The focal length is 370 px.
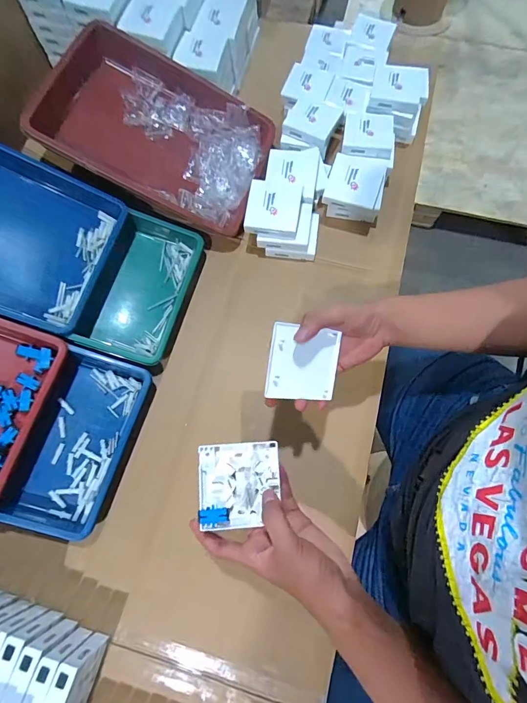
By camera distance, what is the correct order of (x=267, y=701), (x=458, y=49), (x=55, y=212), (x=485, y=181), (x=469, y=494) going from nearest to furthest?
(x=469, y=494), (x=267, y=701), (x=55, y=212), (x=485, y=181), (x=458, y=49)

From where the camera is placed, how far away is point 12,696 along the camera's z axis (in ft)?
1.244

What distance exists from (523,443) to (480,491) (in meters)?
0.051

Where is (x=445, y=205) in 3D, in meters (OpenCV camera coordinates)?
(0.724, -0.582, 1.452)

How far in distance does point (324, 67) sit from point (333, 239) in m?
0.367

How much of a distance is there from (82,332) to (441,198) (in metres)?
1.454

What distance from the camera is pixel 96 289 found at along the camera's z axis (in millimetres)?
576

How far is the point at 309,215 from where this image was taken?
0.622m

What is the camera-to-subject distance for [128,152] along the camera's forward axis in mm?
622

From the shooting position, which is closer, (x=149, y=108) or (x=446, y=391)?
(x=446, y=391)

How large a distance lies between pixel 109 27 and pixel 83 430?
0.655 metres

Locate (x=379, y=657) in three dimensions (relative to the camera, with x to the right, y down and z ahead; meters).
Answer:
(0.100, 0.262, 0.313)

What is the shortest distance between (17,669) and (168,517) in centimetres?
22.2

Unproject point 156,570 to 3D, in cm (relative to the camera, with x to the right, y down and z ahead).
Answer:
(-14.7, 30.3, 50.4)

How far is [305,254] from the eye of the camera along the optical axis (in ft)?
2.042

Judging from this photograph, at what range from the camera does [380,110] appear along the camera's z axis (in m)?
0.653

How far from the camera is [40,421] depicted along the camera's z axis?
0.514 m

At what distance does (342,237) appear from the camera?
0.650 meters

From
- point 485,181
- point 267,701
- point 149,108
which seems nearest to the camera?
point 267,701

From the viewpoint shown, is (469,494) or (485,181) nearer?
(469,494)

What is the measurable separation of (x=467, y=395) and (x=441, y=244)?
1239 millimetres

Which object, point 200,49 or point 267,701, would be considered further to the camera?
point 200,49

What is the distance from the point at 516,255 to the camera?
1.488 metres
